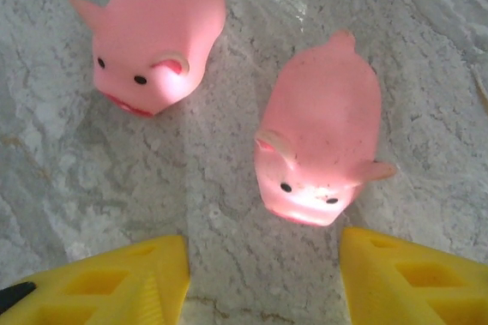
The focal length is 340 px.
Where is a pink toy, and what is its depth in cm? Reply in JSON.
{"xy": [160, 24], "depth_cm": 8.3}
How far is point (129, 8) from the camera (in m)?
0.084
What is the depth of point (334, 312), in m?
0.092
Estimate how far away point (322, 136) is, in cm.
7.8
